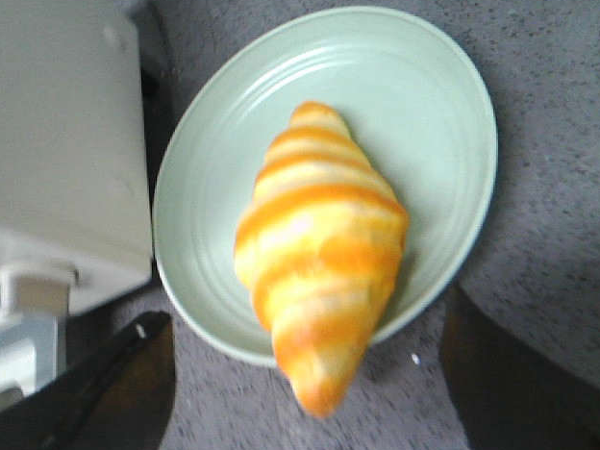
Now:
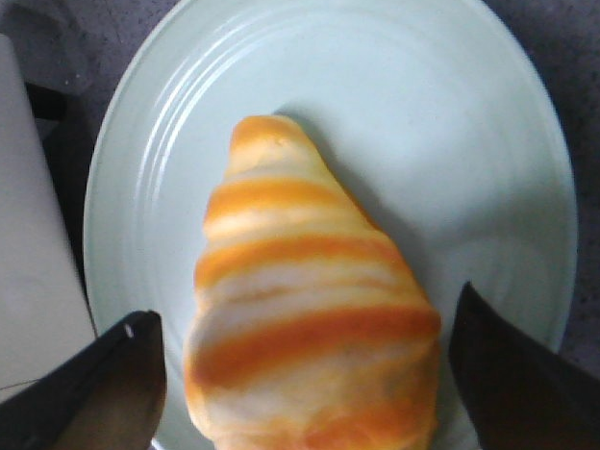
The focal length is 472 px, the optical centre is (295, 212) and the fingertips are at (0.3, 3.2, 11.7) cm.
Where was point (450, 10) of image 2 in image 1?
[445, 59]
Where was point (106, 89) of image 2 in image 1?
[194, 82]
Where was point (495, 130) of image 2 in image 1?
[461, 134]
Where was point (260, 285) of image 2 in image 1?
[305, 172]
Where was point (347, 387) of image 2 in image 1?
[350, 226]
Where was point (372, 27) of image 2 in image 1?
[397, 66]
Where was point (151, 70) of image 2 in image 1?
[243, 67]
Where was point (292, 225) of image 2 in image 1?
[330, 150]
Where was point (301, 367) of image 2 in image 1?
[325, 208]
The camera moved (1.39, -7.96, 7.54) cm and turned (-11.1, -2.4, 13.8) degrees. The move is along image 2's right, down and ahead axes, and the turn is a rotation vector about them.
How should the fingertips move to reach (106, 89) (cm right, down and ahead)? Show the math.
Match in image 1: (194, 82)
Lens distortion: small
Without the rotation = (194, 82) rotated by (11.1, 2.4, -13.8) degrees = (167, 8)
Shift in y = 8 - 89 = -81 px
Pixels from centre = 8 - 212 = -204 px
Depth = (focal length · move down - pixels from centre · move ahead) / shift = (472 · (-7.96) - (-204) · 7.54) / (-81) = (-3757.12 - (-1538.16)) / (-81) = -2218.96 / (-81) = 27.4 cm
Right of the camera = (x - centre x) · depth / focal length = (106 - 295) · 27.4 / 472 = -11.0 cm
Down from the camera = (y - centre y) · depth / focal length = (89 - 212) · 27.4 / 472 = -7.1 cm
From the fingertips = (right, down, depth) - fingertips = (-11.0, -7.1, 27.4) - (0.3, 3.2, 11.7) = (-11.3, -10.3, 15.7) cm
Would the fingertips close on that exact spot? no
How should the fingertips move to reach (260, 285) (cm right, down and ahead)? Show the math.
Match in image 1: (305, 172)
Lens distortion: small
Without the rotation = (305, 172) rotated by (11.1, 2.4, -13.8) degrees = (304, 74)
Shift in y = 74 - 285 = -211 px
Pixels from centre = 74 - 212 = -138 px
Depth = (focal length · move down - pixels from centre · move ahead) / shift = (472 · (-7.96) - (-138) · 7.54) / (-211) = (-3757.12 - (-1040.52)) / (-211) = -2716.6 / (-211) = 12.9 cm
Right of the camera = (x - centre x) · depth / focal length = (260 - 295) · 12.9 / 472 = -1.0 cm
Down from the camera = (y - centre y) · depth / focal length = (285 - 212) · 12.9 / 472 = 2.0 cm
From the fingertips = (right, down, depth) - fingertips = (-1.0, 2.0, 12.9) - (0.3, 3.2, 11.7) = (-1.3, -1.2, 1.2) cm
Would the fingertips close on that exact spot? no
